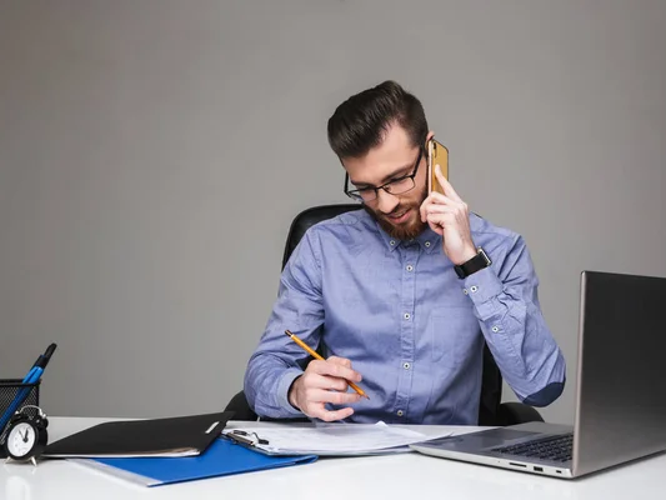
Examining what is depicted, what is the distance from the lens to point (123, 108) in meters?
2.96

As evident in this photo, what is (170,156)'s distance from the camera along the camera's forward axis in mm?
2930

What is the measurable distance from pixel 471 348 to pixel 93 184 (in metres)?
1.82

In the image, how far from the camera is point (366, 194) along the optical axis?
68.6 inches

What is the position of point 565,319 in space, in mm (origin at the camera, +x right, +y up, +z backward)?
(873, -260, -2789)

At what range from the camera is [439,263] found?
1770 mm

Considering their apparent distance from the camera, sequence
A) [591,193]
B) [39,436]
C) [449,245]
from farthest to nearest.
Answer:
[591,193], [449,245], [39,436]

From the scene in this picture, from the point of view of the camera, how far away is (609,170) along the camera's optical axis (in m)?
2.81

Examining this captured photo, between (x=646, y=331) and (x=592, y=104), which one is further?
(x=592, y=104)

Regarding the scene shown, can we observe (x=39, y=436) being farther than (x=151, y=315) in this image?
No

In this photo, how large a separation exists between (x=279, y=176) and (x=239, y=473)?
195cm

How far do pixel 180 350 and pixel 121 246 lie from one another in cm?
47

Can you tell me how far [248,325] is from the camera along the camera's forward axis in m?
2.87

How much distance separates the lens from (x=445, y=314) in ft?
5.69

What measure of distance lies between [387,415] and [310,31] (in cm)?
172

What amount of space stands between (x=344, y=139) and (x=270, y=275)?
1.23m

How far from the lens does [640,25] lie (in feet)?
9.26

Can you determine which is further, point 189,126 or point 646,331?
point 189,126

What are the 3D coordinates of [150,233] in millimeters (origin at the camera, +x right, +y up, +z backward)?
(-713, 66, -2917)

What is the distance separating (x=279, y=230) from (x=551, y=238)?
1.04 m

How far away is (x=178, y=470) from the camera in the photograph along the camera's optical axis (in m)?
1.01

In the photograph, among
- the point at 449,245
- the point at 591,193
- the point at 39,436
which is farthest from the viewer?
the point at 591,193

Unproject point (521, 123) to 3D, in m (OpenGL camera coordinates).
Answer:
(0.72, 0.48, -2.83)
